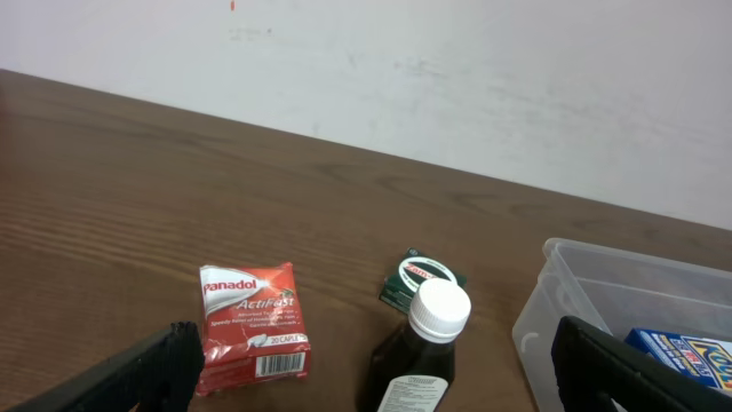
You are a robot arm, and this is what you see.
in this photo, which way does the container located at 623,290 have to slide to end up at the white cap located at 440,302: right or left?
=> left
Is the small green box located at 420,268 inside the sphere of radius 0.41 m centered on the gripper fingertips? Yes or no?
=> yes
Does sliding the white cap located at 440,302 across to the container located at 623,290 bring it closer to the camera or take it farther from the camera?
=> farther
